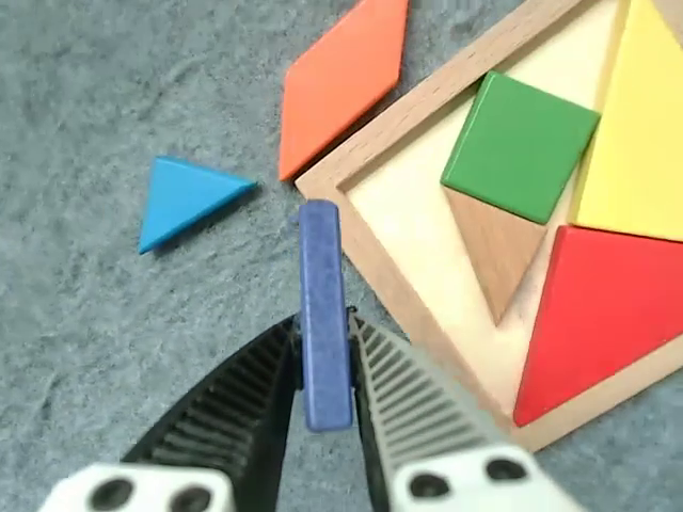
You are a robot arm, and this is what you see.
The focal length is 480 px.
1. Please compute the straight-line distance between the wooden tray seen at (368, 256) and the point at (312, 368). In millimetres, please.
roughly 61 millimetres
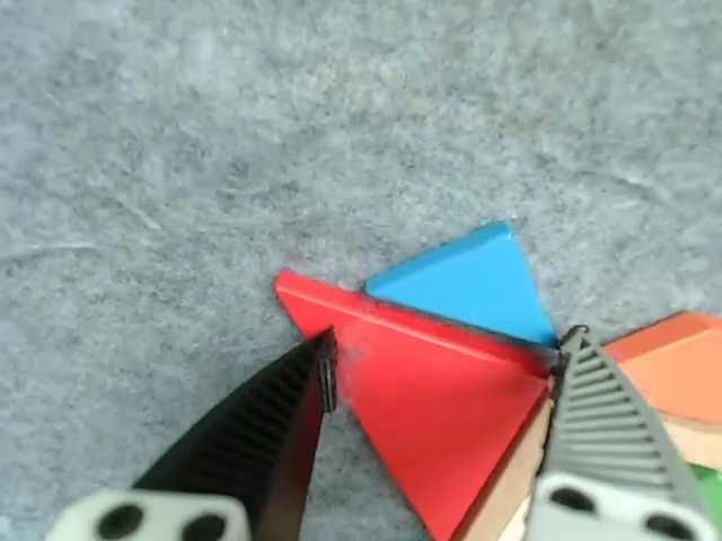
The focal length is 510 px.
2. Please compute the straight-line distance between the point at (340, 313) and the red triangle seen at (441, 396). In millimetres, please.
roughly 33 millimetres
